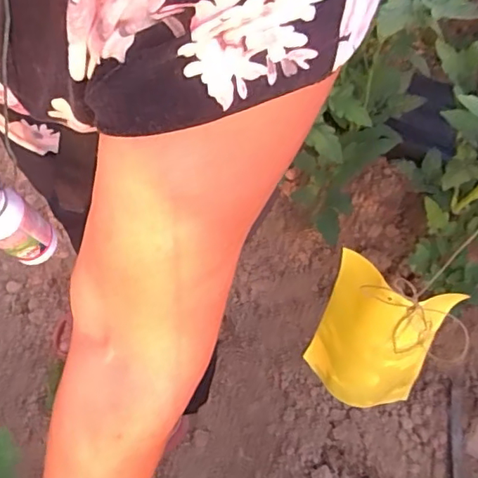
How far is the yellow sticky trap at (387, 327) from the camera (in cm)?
77.2
